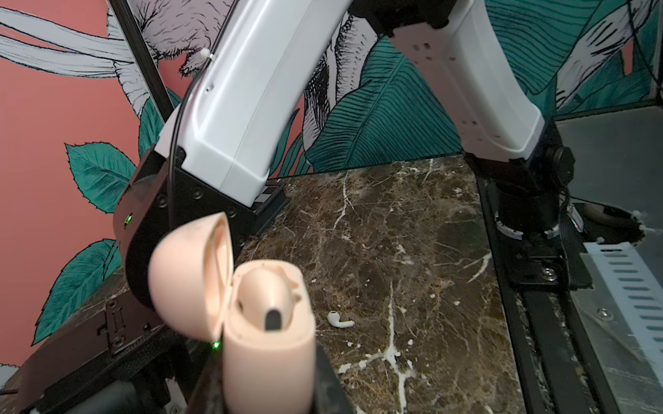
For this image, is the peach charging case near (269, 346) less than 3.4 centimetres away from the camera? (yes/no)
No.

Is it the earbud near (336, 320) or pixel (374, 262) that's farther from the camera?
Pixel (374, 262).

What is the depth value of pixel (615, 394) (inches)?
13.3 inches.

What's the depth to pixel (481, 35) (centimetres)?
28.4 centimetres.

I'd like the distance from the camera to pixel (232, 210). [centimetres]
16.6 centimetres.

